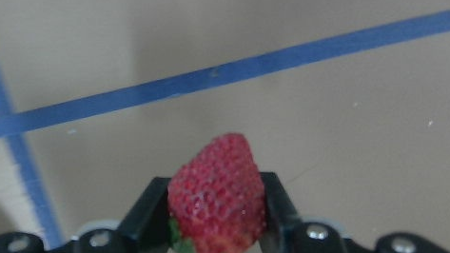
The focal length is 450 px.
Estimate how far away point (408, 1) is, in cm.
19.8
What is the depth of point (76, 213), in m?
0.224
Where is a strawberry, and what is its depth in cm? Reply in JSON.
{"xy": [217, 191], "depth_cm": 13.0}
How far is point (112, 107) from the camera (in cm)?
20.8
